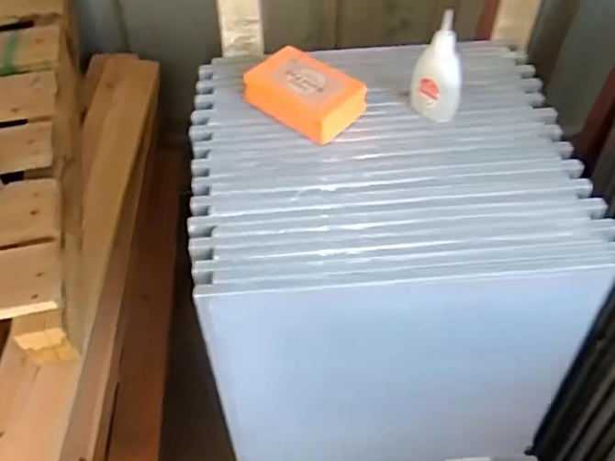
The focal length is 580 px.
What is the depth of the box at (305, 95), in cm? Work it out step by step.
Endpoints: (254, 65), (354, 122)
Physical span: about 10.1 cm
Span in the image = sqrt((354 - 254)^2 + (122 - 65)^2) = 115 px
Distance from the camera = focal length * physical span / span in the image = 580 * 10.1 / 115 = 50.9 cm
